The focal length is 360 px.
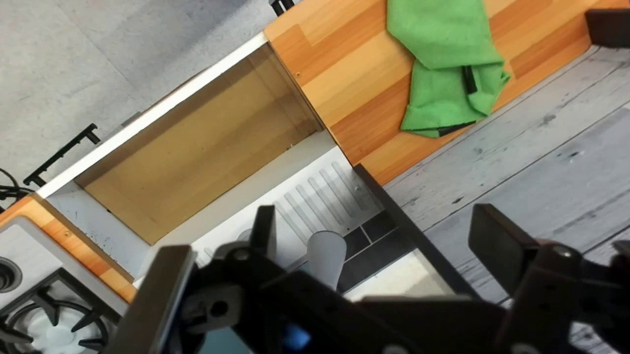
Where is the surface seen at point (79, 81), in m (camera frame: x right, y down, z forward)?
(-0.570, -0.234, 0.876)

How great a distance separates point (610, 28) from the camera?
40.1 centimetres

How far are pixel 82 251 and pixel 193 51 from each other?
0.59m

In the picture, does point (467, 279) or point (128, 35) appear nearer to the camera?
point (467, 279)

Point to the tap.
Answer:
[326,256]

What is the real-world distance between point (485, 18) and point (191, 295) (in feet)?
1.25

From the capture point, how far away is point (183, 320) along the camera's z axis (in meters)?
0.09

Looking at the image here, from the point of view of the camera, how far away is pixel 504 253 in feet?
0.44

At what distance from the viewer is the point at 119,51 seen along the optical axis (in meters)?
0.86

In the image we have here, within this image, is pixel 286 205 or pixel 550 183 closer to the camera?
pixel 550 183

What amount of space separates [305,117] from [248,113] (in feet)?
0.27

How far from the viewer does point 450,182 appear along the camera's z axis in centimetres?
41.4

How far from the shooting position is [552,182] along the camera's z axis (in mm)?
332

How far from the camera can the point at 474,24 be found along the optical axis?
1.175 feet

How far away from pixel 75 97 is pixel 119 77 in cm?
12.1

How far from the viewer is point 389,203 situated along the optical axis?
1.224 feet

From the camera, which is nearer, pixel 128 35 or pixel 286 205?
pixel 286 205

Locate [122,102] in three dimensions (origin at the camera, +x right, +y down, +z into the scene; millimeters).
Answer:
(-479, -189, 898)
